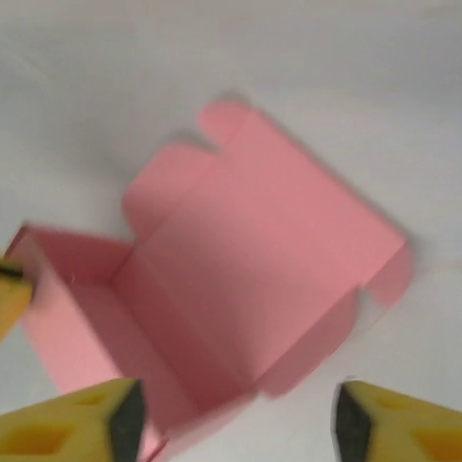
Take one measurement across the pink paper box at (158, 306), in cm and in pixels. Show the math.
Actual size ≈ 21.4 cm
Opposite edges: (51, 377), (343, 185)
Size in the image = √((343 - 51)² + (377 - 185)²) = 349 px
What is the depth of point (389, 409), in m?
0.076
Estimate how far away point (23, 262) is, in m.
0.239
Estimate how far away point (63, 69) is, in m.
0.399
